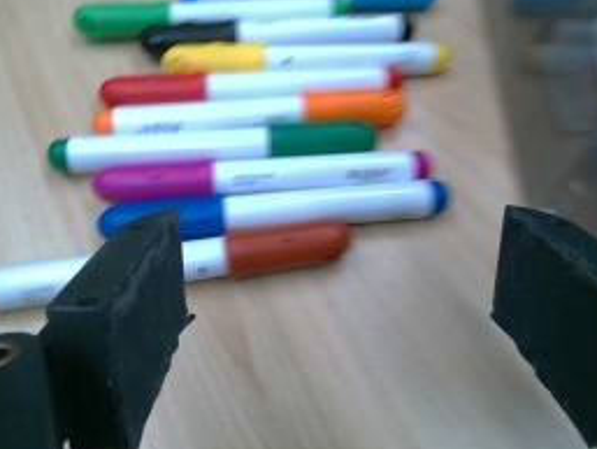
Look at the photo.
Of the purple marker at column 133, row 182 or the orange-red cap at column 268, row 250, which would a left-moving sweep hit last?
the purple marker
Would pushing the purple marker at column 133, row 182 to the right, as seen from the camera, move it toward the orange-red cap at column 268, row 250?
yes
Using clock directions with 12 straight ahead, is the blue-capped marker at column 407, row 198 nearer 3 o'clock or 9 o'clock for someone behind the camera facing the same way?
3 o'clock
